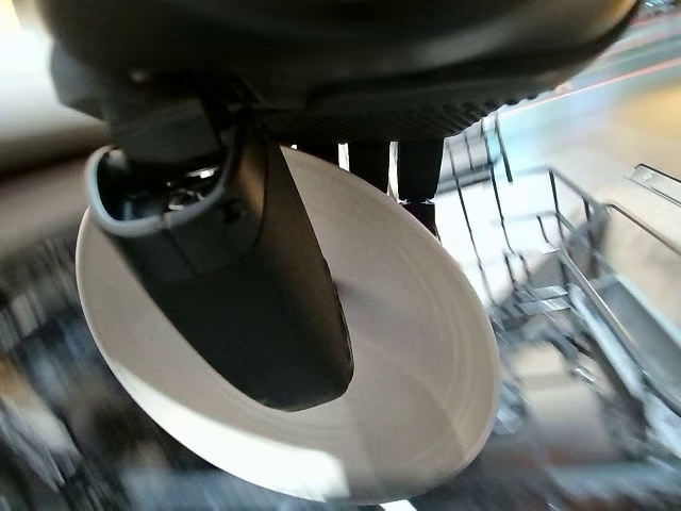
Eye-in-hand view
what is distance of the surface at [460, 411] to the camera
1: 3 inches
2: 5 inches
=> 2: 5 inches
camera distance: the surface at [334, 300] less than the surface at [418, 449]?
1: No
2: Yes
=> 2: Yes
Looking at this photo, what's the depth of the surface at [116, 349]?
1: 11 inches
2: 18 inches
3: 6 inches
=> 3: 6 inches
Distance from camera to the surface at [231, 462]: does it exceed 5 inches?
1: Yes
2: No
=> 1: Yes
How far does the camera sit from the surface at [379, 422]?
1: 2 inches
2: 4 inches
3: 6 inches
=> 3: 6 inches
